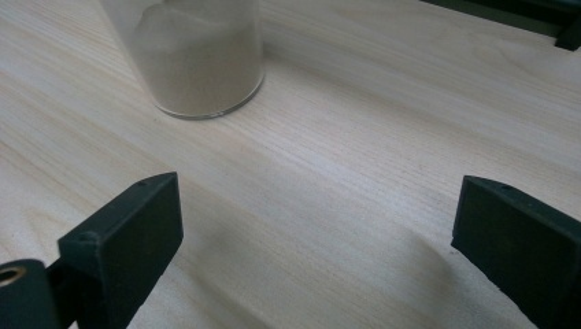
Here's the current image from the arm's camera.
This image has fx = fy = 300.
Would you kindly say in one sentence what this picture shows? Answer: The picture shows two dark gripper fingers over a pale wood-grain surface, with a clear container holding a brownish-grey substance at the upper left and part of a dark object in the upper right corner.
Range to the small jar seen at (x=198, y=62)? Answer: approx. 0.137 meters
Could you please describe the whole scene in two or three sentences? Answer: A clear container partly filled with a brownish-grey substance stands on a pale wood-grain surface, with its top cut off by the upper edge of the photo. Two dark gripper fingers reach in from the lower left and lower right, with nothing held between them. Part of a dark object is also visible in the upper right corner.
